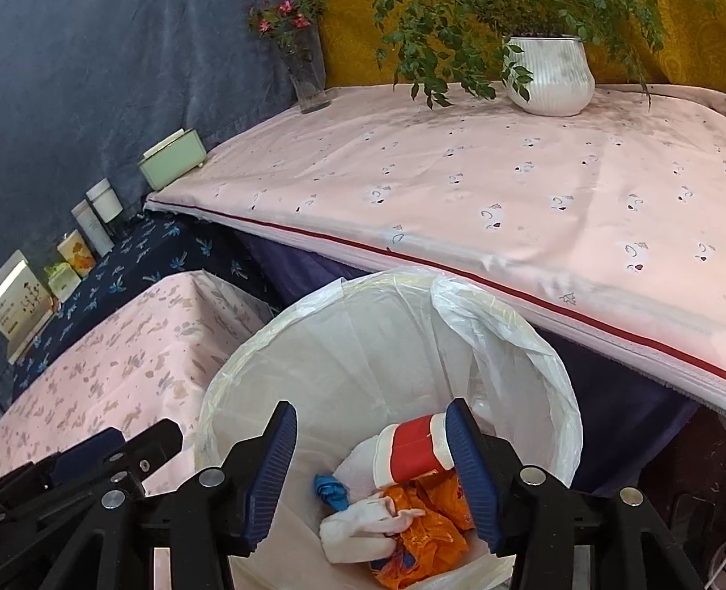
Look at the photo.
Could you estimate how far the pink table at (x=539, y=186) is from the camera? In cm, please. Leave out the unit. 30.1
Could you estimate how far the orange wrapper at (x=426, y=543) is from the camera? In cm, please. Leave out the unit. 24.4
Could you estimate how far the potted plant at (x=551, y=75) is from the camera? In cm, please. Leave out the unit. 39.6
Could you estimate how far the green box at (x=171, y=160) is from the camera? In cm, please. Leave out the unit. 81.9
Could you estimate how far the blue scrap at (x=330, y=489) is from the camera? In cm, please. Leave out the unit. 32.3
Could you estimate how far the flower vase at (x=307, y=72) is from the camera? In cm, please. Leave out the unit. 93.8
